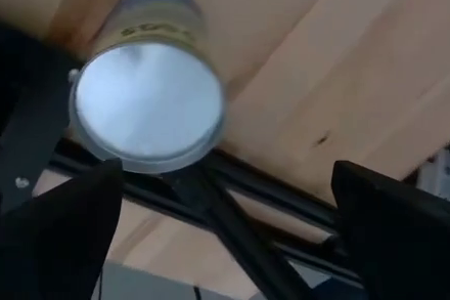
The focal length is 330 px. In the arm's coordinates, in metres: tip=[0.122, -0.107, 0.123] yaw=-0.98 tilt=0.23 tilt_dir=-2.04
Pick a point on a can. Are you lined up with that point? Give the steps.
Can: at (148, 105)
Where the gripper would land: (214, 108)
Gap right in the picture ≈ -0.029 m
Gap up in the picture ≈ 0.000 m
Picture right, in the arm's axes = (cos(yaw), sin(yaw)) = (cos(-0.98), sin(-0.98)) = (0.557, -0.830)
Picture up, in the arm's axes = (-sin(yaw), cos(yaw)) = (0.830, 0.557)
Move = gap right * picture right + gap up * picture up = -0.029 * (0.557, -0.830) + 0.000 * (0.830, 0.557) = (-0.016, 0.024) m
Target = tip + move = (0.122, -0.107) + (-0.016, 0.024) = (0.106, -0.083) m
Distance to move = sqrt((-0.016)^2 + 0.024^2) = 0.029 m
Lined up (within 0.02 m)? 0.029 >= 0.02, so no
